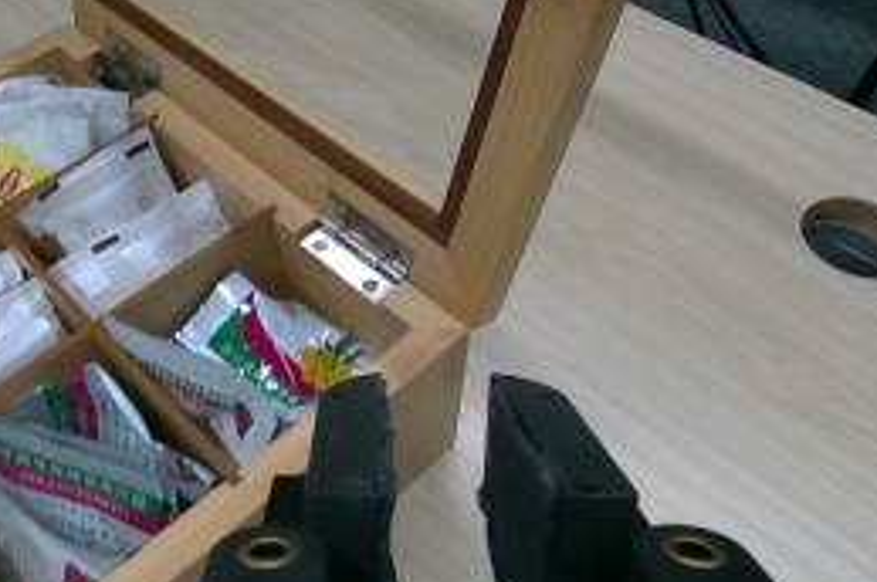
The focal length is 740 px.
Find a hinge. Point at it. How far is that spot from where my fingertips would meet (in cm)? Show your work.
Where the fingertips would meet: pixel (428, 427), depth ≈ 11.2 cm
Hinge: pixel (360, 252), depth ≈ 23.6 cm
Forward = object depth - fingertip depth = 23.6 - 11.2 = 12.4 cm
Right of the fingertips ≈ -1.2 cm
Down from the fingertips ≈ -4.9 cm
Straight-line distance = √(forward² + right² + down²) = √(12.4² + (-1.2)² + (-4.9)²) = 13.4 cm
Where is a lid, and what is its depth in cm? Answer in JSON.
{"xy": [428, 69], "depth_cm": 40.4}
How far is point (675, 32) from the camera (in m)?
0.417
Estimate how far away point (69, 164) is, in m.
0.281
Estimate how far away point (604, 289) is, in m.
0.320
